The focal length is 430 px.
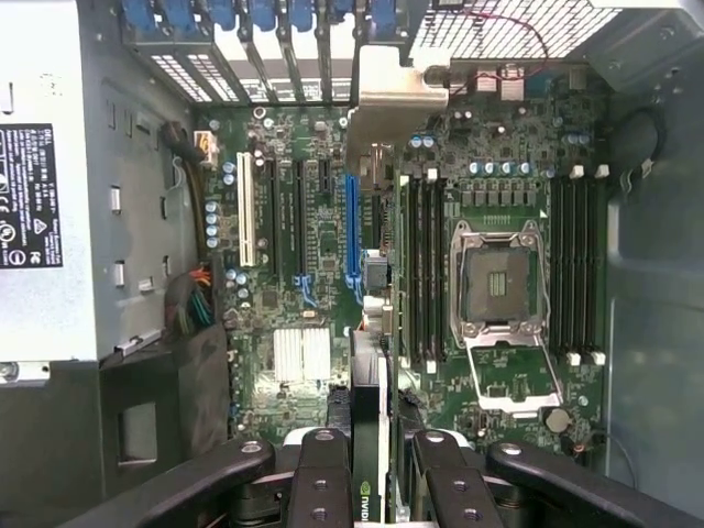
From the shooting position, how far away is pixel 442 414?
35.4 centimetres

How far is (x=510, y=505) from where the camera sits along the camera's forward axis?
0.306 ft

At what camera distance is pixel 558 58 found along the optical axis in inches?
11.97

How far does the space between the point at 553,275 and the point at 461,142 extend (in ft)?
0.426

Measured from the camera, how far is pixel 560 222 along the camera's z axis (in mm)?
345

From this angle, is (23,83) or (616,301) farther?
(616,301)

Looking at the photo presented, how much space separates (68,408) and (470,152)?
1.015 feet

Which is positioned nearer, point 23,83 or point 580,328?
point 23,83

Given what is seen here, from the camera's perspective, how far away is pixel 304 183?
1.107 ft

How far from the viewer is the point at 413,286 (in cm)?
34.3

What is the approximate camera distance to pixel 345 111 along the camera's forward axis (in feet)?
1.105

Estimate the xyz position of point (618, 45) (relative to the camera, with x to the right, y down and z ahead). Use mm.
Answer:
(164, -137, 262)

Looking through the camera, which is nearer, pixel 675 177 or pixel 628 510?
pixel 628 510

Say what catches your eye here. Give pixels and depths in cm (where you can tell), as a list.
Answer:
- open CPU socket (492, 279): 34.7 cm
- gpu (363, 496)
- motherboard (318, 275): 34.4 cm

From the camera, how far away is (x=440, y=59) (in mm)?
114

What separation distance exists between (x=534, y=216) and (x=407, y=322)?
133 mm

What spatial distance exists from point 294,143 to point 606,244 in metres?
0.264

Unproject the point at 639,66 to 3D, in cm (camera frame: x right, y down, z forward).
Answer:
(17.8, -12.5, 26.5)
